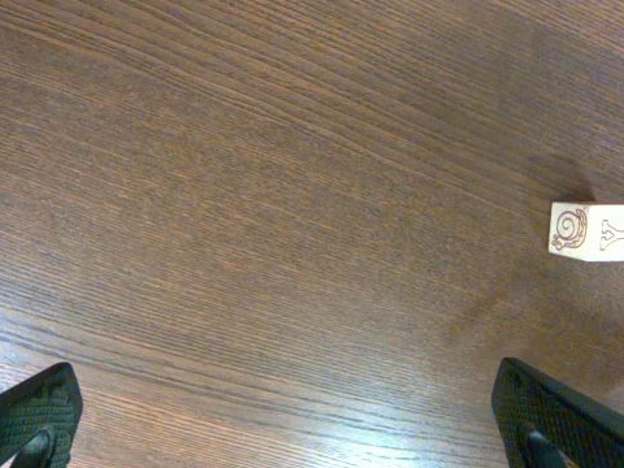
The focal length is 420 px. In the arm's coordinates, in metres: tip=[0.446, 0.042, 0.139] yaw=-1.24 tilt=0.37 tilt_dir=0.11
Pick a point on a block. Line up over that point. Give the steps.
Block: pixel (593, 229)
Going straight down, the gripper lands at: (265, 269)
Error right in the image ~ 0.174 m
Error up in the image ~ 0.025 m
Image right, in the arm's axes = (cos(yaw), sin(yaw)) = (cos(-1.24), sin(-1.24)) = (0.325, -0.946)
Image up, in the arm's axes = (-sin(yaw), cos(yaw)) = (0.946, 0.325)
Move = error right * image right + error up * image up = 0.174 * (0.325, -0.946) + 0.025 * (0.946, 0.325) = (0.080, -0.156) m
Goal = tip + move = (0.446, 0.042) + (0.080, -0.156) = (0.526, -0.114) m
Length of the move = sqrt(0.080**2 + (-0.156)**2) = 0.175 m
Lined up already (within 0.02 m)? 0.175 >= 0.02, so no
